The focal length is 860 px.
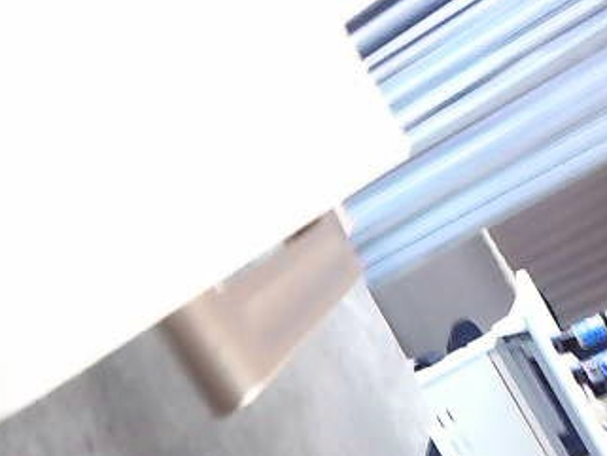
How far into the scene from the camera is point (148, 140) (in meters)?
0.12

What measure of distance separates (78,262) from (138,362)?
1.354ft

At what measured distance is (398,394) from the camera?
0.94 meters

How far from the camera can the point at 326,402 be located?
747 millimetres

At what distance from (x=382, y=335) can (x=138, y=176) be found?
89.5 cm

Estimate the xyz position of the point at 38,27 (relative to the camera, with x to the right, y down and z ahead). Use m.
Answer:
(-0.036, -0.028, 0.119)

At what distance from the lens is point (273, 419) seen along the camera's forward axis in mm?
638

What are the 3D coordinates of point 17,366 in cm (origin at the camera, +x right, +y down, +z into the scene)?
(-3.7, 1.8, 10.8)

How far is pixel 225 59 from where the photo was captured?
0.14 m

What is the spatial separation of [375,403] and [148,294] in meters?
0.76

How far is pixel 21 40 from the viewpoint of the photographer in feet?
0.38

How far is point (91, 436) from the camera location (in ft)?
1.44

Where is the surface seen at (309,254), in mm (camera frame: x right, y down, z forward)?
(2, 8, 253)

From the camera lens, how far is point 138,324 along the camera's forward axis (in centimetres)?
12.3

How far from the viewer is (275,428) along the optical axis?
63.4 centimetres

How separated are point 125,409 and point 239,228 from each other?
0.37m
